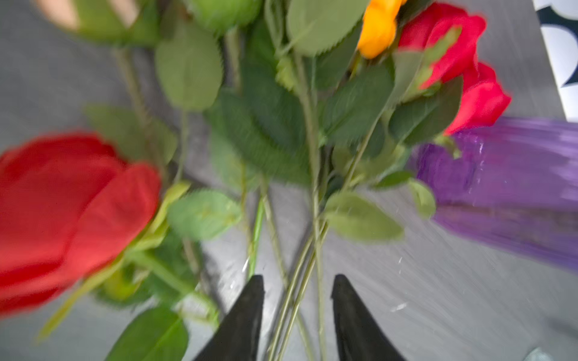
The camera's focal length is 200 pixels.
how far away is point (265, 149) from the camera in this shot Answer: The camera is 11.4 centimetres from point (265, 149).
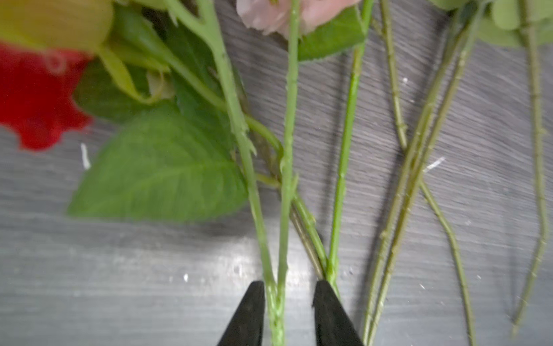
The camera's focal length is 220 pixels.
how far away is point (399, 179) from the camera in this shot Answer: The camera is 13.6 centimetres from point (399, 179).
